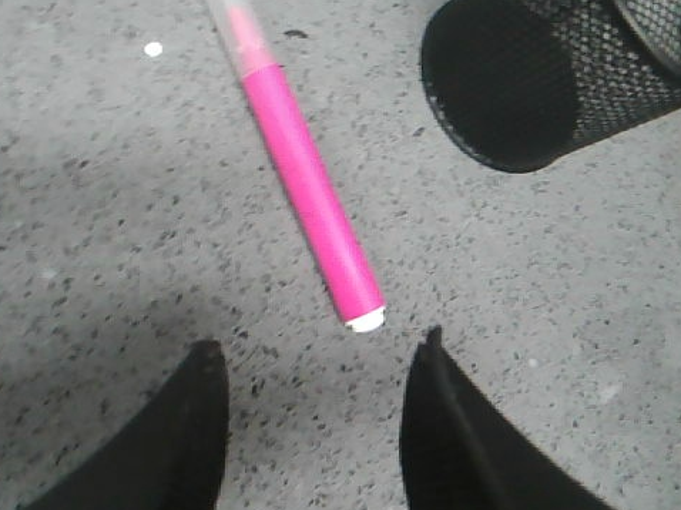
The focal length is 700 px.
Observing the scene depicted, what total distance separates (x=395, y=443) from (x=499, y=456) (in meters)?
0.172

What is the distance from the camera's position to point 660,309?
1.052 ft

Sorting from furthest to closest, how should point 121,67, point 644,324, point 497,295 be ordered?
point 644,324
point 497,295
point 121,67

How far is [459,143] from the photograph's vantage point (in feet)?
0.926

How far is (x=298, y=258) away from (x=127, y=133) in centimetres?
7.2

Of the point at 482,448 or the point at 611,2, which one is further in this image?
the point at 611,2

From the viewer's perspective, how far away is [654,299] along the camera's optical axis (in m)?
0.320

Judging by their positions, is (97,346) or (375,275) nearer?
(97,346)

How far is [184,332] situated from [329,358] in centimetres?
5.2

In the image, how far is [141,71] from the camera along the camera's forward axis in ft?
0.757

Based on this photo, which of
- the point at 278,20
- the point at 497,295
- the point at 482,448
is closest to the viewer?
the point at 482,448

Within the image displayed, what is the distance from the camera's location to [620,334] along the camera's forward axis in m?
0.308

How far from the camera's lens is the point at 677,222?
0.335 meters

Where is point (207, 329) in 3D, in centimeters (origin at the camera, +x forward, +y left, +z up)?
(22.8, 4.3, -2.4)

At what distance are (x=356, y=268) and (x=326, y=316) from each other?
0.073 feet

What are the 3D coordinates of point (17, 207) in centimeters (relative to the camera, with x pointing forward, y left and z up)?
(20.8, 9.6, 1.4)

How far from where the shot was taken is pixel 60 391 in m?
0.206

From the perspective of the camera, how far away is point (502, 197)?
291 mm

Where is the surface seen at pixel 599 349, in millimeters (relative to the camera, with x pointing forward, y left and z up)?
(301, -107, -39)

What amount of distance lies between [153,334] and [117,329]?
0.036 feet

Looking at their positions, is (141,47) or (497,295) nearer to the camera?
(141,47)

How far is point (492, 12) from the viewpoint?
24.7cm

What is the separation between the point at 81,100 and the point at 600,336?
225 millimetres
